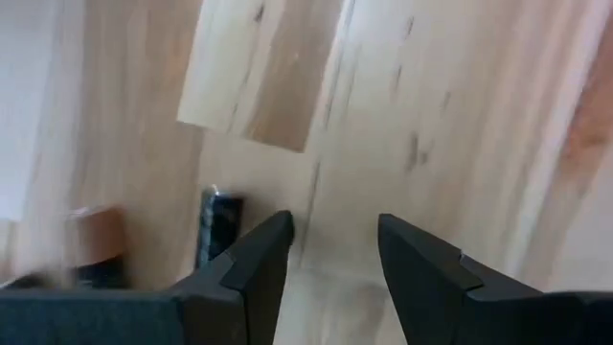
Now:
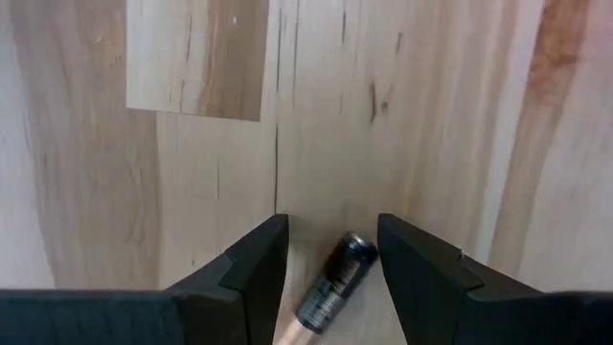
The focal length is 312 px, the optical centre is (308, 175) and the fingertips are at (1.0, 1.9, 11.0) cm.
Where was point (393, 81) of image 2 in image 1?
[434, 137]
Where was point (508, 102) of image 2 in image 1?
[540, 167]
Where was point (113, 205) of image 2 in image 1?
[144, 208]
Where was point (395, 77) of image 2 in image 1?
[436, 133]
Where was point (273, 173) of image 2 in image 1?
[309, 197]
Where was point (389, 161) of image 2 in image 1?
[423, 200]
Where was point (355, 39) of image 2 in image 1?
[406, 92]
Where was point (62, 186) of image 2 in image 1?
[98, 184]
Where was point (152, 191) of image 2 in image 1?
[186, 200]
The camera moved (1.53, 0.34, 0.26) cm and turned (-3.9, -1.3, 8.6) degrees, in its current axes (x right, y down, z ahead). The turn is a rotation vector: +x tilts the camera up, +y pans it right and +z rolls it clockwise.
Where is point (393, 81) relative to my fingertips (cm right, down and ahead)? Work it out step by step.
Same point in image 1: (434, 137)
Lens distortion: small
Without the rotation = (434, 137) rotated by (3.9, 1.3, -8.6) degrees = (435, 95)
Parallax in x = 435 − 393 = 42 px
Pixels from centre = 435 − 308 = 127 px
Depth = (focal length × move right − pixels from centre × move ahead) / parallax = (312 × 1.53 − 127 × 0.26) / 42 = (477.36 − 33.02) / 42 = 444.34 / 42 = 10.6 cm
Right of the camera = (x − centre x) × depth / focal length = (393 − 308) × 10.6 / 312 = 2.9 cm
Down from the camera = (y − centre y) × depth / focal length = (81 − 175) × 10.6 / 312 = -3.2 cm
From the fingertips = (right, down, depth) − fingertips = (2.9, -3.2, 10.6) − (1.0, 1.9, 11.0) = (1.9, -5.1, -0.4) cm
Between the fingers? no
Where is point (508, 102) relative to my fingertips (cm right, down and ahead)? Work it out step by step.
Same point in image 1: (540, 167)
Lens distortion: small
Without the rotation = (540, 167) rotated by (3.9, 1.3, -8.6) degrees = (548, 109)
Parallax in x = 548 − 508 = 40 px
Pixels from centre = 548 − 308 = 240 px
Depth = (focal length × move right − pixels from centre × move ahead) / parallax = (312 × 1.53 − 240 × 0.26) / 40 = (477.36 − 62.4) / 40 = 414.96 / 40 = 10.4 cm
Right of the camera = (x − centre x) × depth / focal length = (508 − 308) × 10.4 / 312 = 6.7 cm
Down from the camera = (y − centre y) × depth / focal length = (102 − 175) × 10.4 / 312 = -2.4 cm
From the fingertips = (right, down, depth) − fingertips = (6.7, -2.4, 10.4) − (1.0, 1.9, 11.0) = (5.7, -4.3, -0.6) cm
Between the fingers? no
